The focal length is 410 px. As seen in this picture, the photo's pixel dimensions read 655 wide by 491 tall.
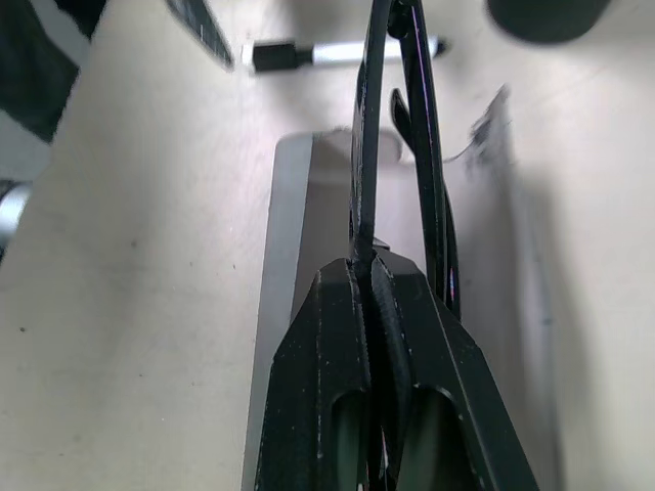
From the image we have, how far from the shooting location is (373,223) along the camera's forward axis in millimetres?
90

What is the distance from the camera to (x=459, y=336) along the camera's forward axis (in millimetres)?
66

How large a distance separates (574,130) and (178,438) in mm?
221

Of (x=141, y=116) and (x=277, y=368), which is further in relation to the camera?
(x=141, y=116)

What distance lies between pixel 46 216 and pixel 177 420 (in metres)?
0.13

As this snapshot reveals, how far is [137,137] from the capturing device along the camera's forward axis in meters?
0.22

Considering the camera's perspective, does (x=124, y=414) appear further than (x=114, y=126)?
No

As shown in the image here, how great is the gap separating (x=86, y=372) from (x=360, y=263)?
6.02 inches

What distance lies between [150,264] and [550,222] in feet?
0.59

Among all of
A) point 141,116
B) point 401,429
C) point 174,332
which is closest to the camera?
point 401,429

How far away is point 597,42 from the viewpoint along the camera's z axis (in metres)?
0.20

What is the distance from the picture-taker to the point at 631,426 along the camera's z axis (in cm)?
14.4

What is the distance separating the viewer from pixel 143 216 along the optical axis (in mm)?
201

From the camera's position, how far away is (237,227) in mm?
192

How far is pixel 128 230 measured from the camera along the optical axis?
0.20 meters

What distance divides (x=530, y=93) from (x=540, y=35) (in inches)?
1.45

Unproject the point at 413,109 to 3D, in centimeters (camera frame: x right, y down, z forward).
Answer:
(2.4, -3.6, 10.8)

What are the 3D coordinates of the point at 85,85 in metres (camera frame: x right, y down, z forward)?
(-0.141, -0.095, 0.239)

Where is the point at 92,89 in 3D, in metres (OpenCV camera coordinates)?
(-0.135, -0.092, 0.237)

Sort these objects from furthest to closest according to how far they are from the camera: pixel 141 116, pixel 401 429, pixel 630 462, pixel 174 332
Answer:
pixel 141 116, pixel 174 332, pixel 630 462, pixel 401 429

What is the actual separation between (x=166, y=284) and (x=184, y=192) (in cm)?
4.7

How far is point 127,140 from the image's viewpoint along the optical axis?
0.22m

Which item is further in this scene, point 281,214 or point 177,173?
point 177,173
